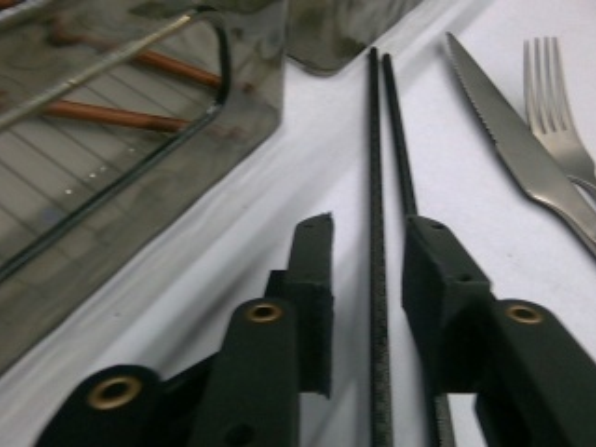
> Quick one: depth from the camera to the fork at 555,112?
6.6 inches
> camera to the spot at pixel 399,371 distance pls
4.5 inches
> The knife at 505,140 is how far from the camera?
6.3 inches
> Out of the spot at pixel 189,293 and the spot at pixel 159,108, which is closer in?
the spot at pixel 189,293
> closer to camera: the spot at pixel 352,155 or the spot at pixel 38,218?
the spot at pixel 38,218
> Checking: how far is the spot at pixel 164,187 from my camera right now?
4.7 inches
